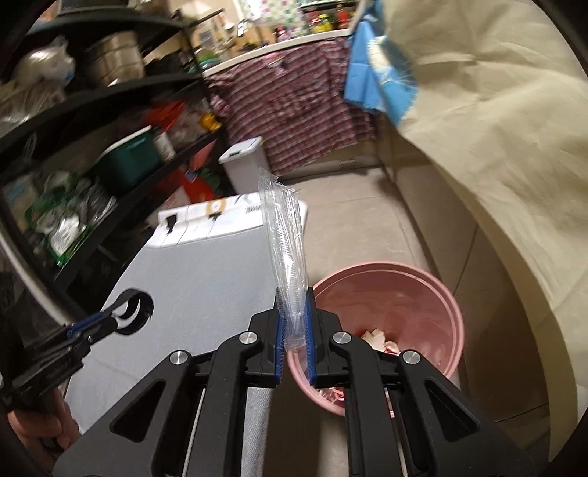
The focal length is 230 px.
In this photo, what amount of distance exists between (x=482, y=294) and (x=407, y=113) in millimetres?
359

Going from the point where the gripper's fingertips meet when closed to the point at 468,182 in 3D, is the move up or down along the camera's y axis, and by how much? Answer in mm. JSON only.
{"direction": "up", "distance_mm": 102}

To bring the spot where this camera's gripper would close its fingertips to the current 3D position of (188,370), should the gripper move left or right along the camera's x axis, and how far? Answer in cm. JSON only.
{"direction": "left", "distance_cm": 3.6}

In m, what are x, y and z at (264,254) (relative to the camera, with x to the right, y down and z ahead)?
(-0.051, 0.024, 0.393)

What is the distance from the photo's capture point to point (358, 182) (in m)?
1.161

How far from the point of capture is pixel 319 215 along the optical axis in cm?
102.3

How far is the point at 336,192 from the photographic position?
1140mm

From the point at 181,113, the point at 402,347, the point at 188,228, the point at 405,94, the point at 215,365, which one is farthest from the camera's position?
the point at 181,113

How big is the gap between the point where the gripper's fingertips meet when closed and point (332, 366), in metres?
0.062

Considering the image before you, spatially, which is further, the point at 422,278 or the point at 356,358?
the point at 422,278

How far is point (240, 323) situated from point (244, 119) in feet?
3.769

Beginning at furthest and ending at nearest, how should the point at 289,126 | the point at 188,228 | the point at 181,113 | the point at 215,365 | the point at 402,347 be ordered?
the point at 289,126, the point at 181,113, the point at 188,228, the point at 402,347, the point at 215,365

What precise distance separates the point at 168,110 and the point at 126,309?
3.038 feet

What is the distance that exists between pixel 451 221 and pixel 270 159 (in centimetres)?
105.9

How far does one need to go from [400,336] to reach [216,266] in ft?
1.321

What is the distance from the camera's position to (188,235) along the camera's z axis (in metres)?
0.541

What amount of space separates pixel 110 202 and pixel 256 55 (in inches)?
38.65

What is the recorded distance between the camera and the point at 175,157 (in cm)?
77.2

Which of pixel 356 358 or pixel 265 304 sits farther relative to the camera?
pixel 265 304

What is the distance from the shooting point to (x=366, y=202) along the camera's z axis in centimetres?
100.5

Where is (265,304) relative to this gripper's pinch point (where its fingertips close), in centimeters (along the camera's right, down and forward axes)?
(-4.0, 5.3, 17.5)

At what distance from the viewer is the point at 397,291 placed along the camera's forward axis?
1.197 ft

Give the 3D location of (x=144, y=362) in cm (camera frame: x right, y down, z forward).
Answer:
(-24.2, 19.9, 26.9)

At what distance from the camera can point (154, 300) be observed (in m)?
0.383

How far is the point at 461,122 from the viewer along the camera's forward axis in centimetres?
19.1

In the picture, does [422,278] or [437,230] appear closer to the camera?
[422,278]

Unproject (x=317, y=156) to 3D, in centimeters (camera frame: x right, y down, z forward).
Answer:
(13.3, -47.5, 120.2)
